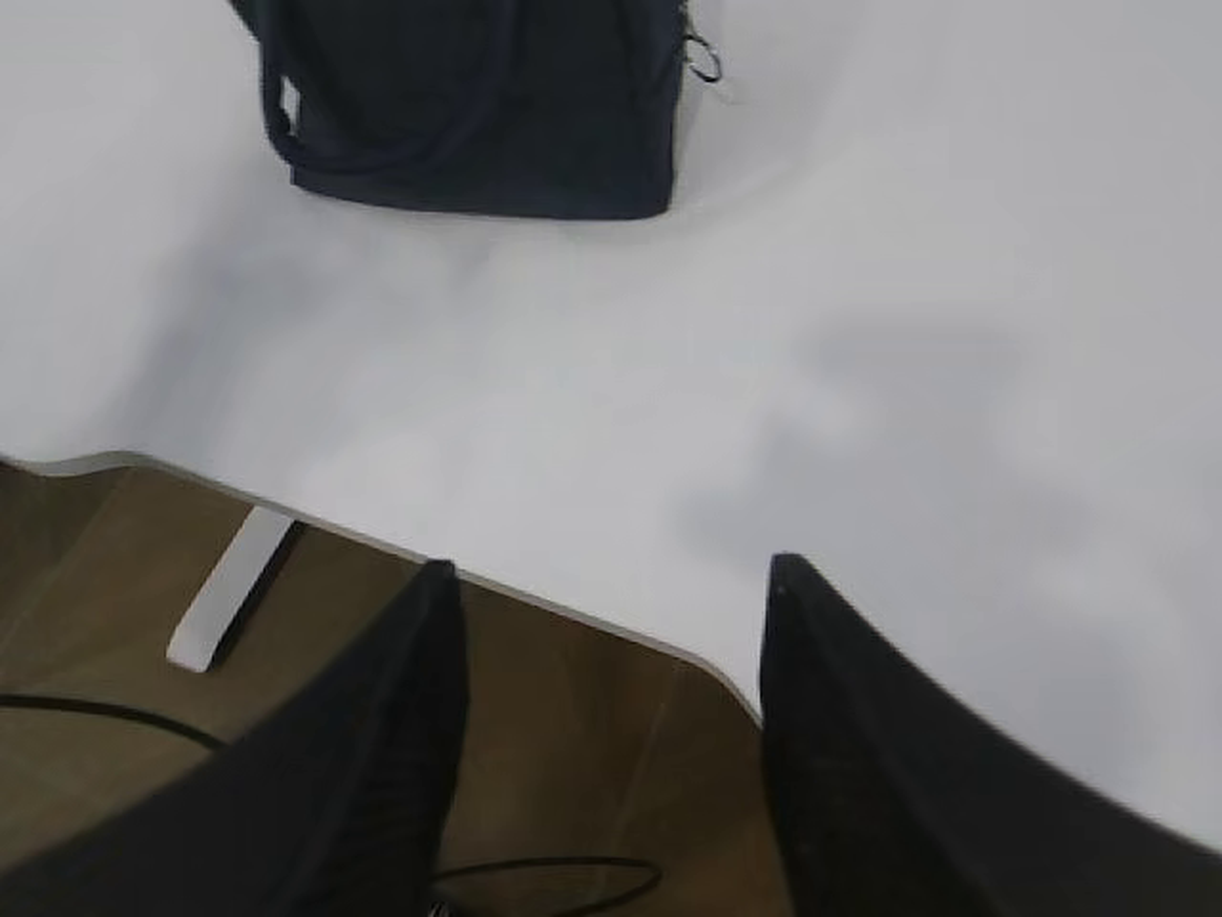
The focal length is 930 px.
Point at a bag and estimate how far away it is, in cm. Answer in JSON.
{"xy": [461, 106], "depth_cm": 46.1}
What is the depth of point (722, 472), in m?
0.462
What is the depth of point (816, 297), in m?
0.513
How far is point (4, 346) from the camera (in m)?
0.529
